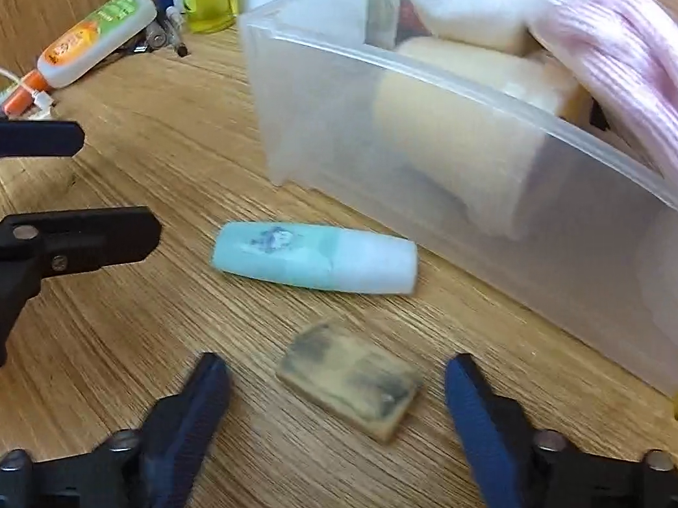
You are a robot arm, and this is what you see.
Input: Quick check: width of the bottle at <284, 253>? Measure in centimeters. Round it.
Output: 2 centimeters
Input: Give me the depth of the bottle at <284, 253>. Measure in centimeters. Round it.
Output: Close to 13 centimeters.
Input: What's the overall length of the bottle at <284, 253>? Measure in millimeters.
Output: Approximately 69 millimeters.
